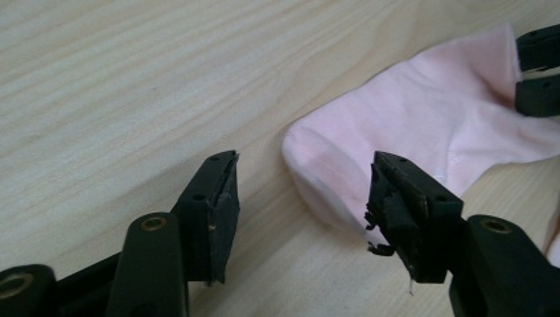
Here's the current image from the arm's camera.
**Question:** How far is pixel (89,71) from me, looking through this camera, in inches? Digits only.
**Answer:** 4.7

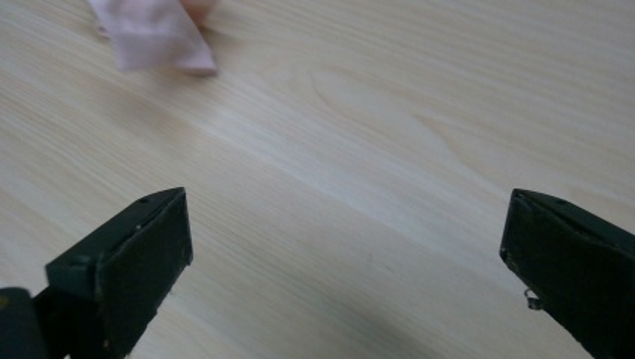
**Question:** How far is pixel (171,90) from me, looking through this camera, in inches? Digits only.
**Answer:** 7.9

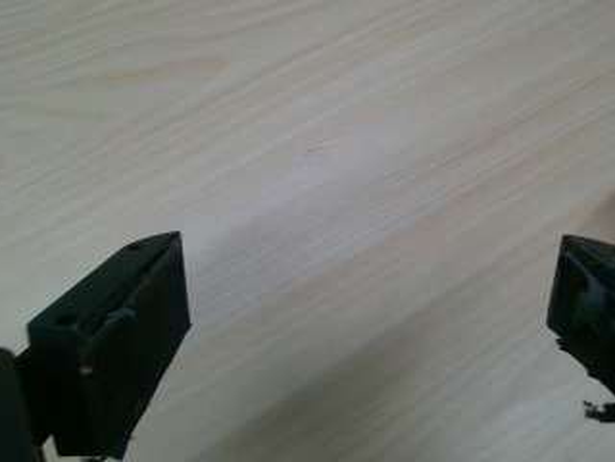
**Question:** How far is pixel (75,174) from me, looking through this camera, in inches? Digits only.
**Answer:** 6.4

